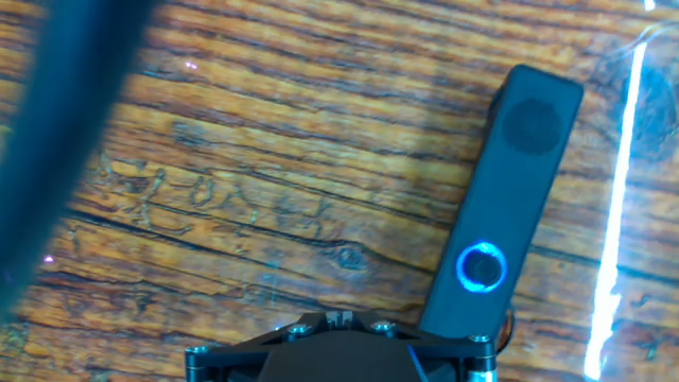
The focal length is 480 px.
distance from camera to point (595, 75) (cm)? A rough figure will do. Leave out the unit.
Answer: 43
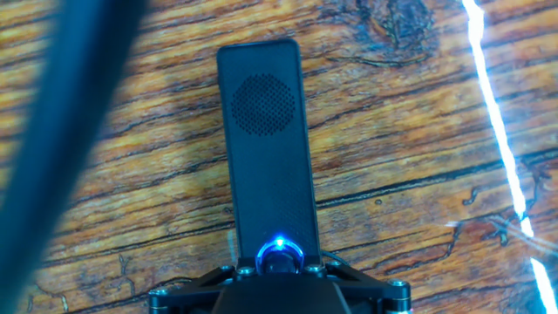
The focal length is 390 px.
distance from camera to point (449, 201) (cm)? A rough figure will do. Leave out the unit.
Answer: 35
